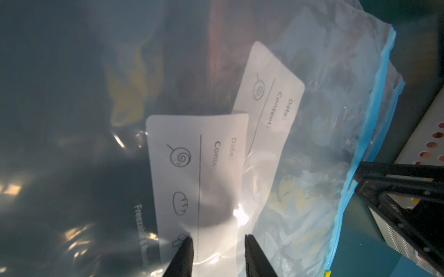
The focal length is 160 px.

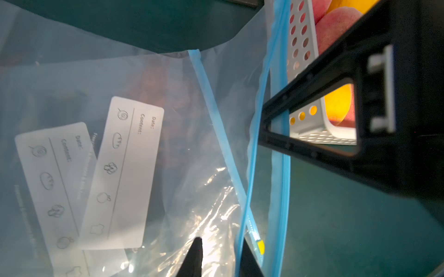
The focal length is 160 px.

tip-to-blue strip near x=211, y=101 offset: 0.010 metres to the left; 0.051 metres up; 0.135 metres forward
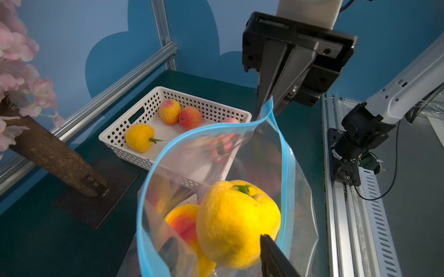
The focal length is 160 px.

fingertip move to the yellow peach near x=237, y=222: 0.012 metres to the right; 0.000 metres up; 0.010 metres forward
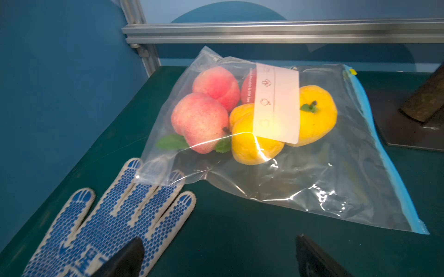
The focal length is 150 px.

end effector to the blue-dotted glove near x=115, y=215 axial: 0.070 metres
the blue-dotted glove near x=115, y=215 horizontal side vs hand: left
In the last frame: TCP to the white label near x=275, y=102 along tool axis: 0.104 metres
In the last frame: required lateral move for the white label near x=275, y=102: right
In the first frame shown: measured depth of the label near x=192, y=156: 0.076 metres
